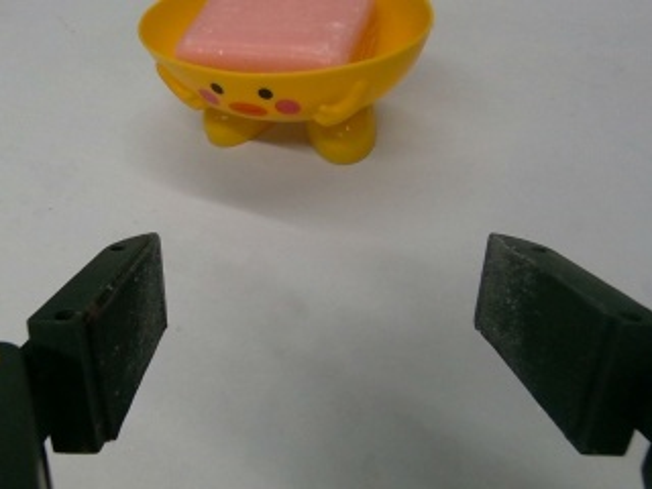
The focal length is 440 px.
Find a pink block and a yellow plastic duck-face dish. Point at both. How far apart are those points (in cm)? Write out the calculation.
Pink block: at (257, 35), depth ~ 17.6 cm
Yellow plastic duck-face dish: at (324, 96), depth ~ 16.4 cm
Difference in the image plane ~ 3.8 cm
Depth difference = 17.6 - 16.4 = 1.2 cm
Straight-line distance = sqrt(difference in the image plane**2 + depth difference**2) = sqrt(3.8**2 + 1.2**2) = 4.0 cm
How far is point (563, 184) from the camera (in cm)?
17.7
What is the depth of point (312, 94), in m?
0.163
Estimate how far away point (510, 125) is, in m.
0.198
